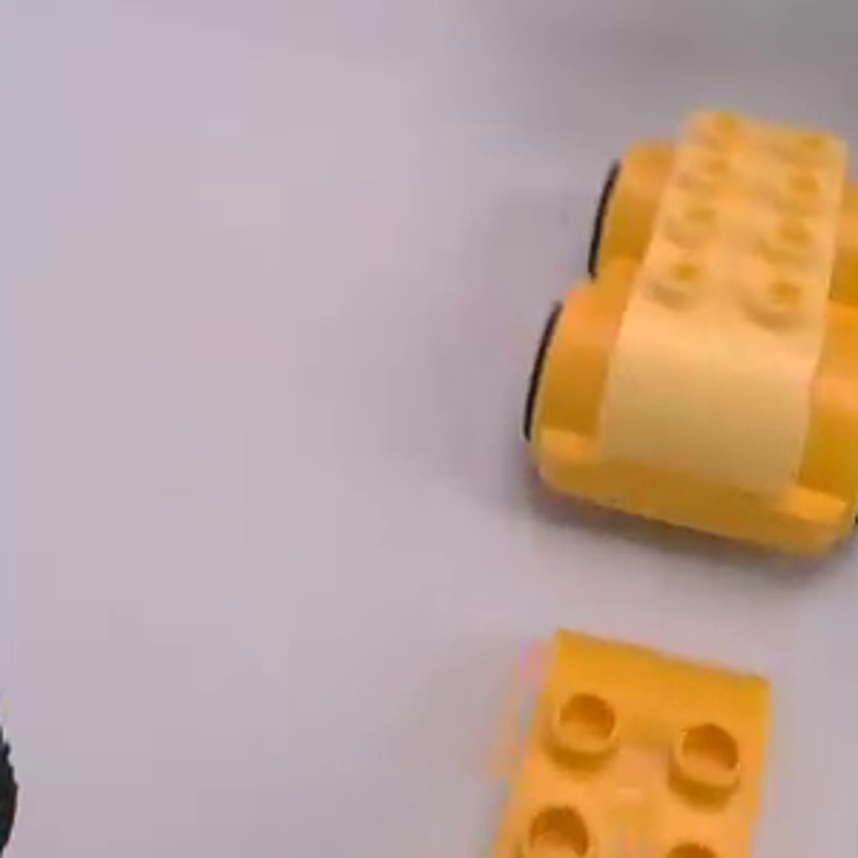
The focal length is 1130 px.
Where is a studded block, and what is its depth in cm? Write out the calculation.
Position in the image: (621, 839)
Edges: (503, 818), (749, 842)
Size in pixels = √((749 − 503)² + (842 − 818)²) = 247 px
Physical size ≈ 3.1 cm
Distance = focal length × physical size ÷ size in pixels = 1130 × 3.1 ÷ 247 = 14.2 cm
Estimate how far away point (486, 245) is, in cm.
25.7
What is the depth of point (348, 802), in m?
0.16
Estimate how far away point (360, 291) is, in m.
0.24
